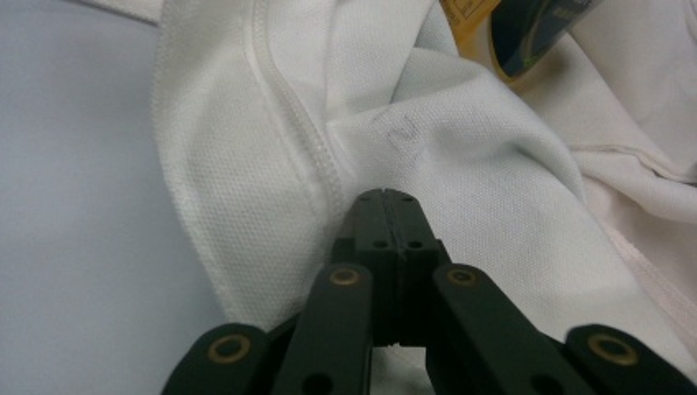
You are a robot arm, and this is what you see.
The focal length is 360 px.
- Estimate how far from the lens the spot at column 155, row 242 is. A rough figure will do. Reply in plain English.
- 10 centimeters, roughly.
- Depth to the spot at column 106, row 331, please. A rough figure will do. Reply in plain English.
- The camera is 9 centimeters from the spot at column 106, row 331.
- Between the spot at column 378, row 234 and the spot at column 64, row 20, which is further from where the shot was taken? Reply in plain English.
- It would be the spot at column 64, row 20.
- Estimate the distance from the camera to the cloth located at column 461, row 148. A rough figure will do. Reply in plain English.
- Maybe 10 centimeters.
